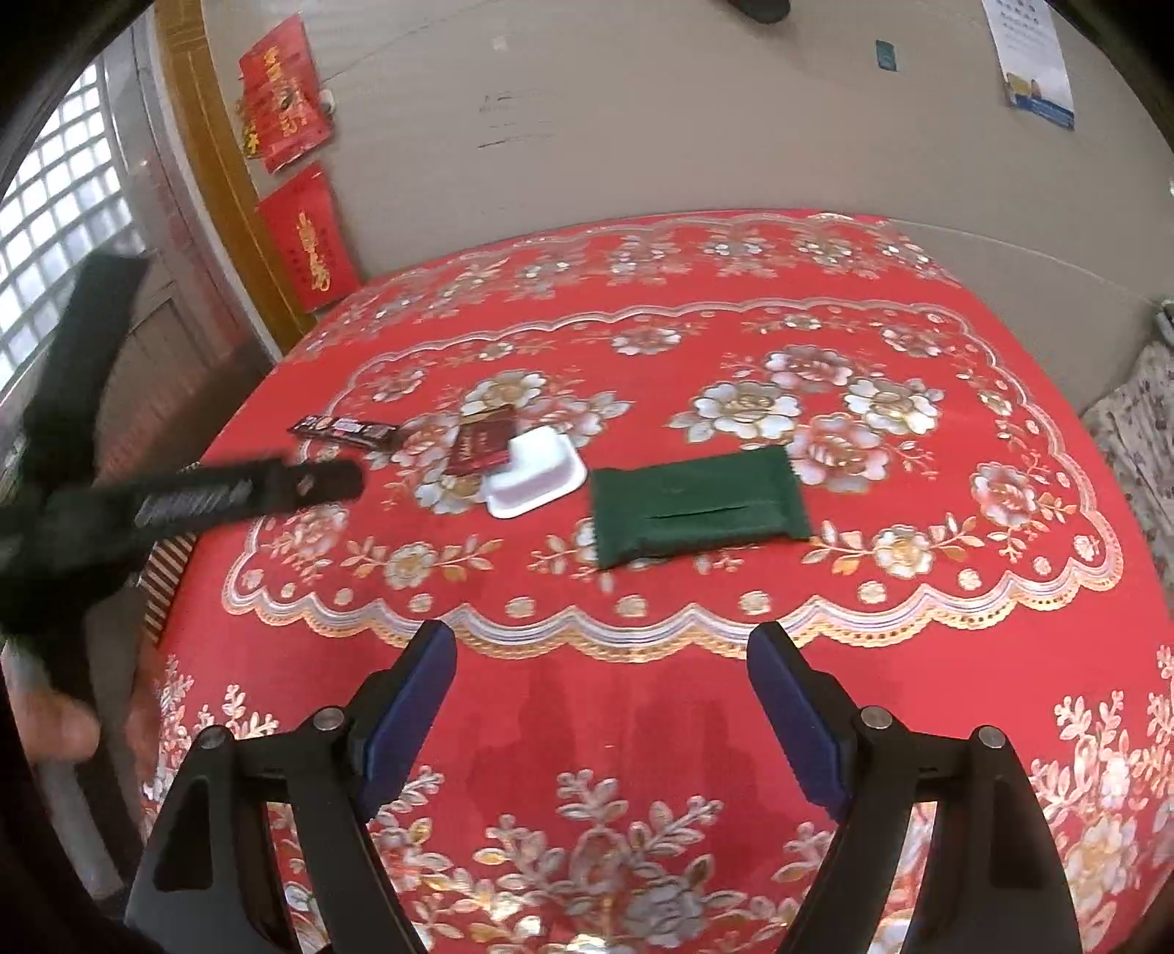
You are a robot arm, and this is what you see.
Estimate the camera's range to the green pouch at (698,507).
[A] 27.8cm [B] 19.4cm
B
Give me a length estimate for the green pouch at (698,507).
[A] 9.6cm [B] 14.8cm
A
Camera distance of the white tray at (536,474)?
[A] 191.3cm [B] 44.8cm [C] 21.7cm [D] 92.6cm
C
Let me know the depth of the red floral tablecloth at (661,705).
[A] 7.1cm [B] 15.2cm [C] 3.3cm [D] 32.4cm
B
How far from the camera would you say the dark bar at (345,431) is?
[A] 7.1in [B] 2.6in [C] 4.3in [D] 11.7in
D
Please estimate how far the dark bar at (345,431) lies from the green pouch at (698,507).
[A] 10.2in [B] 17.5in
A
